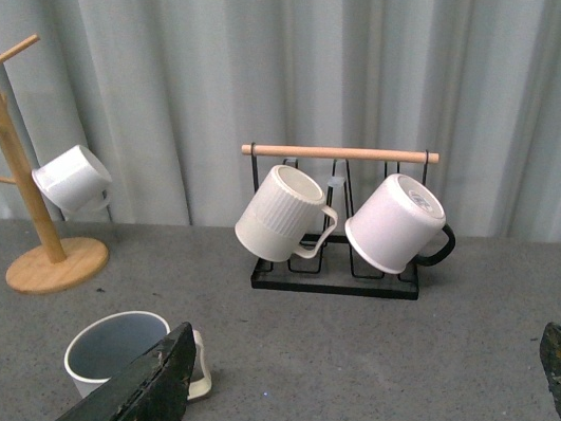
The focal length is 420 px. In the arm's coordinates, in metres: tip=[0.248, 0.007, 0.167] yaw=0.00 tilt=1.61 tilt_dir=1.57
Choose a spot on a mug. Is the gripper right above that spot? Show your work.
Mug: pixel (287, 202)
Spot straight below the gripper: below the image
Offset right in the image ≈ -0.055 m
Offset up in the image ≈ 0.368 m
Image right, in the arm's axes = (cos(yaw), sin(yaw)) = (cos(0.00), sin(0.00)) = (1.000, 0.000)
Image up, in the arm's axes = (-sin(yaw), cos(yaw)) = (0.000, 1.000)
Move = offset right · image right + offset up · image up = -0.055 · (1.000, 0.000) + 0.368 · (0.000, 1.000) = (-0.055, 0.368) m
New position = tip + move = (0.248, 0.007) + (-0.055, 0.368) = (0.193, 0.375) m
Distance to move = √((-0.055)² + 0.368²) = 0.372 m
Lined up (within 0.02 m)? 0.372 ≥ 0.02, so no
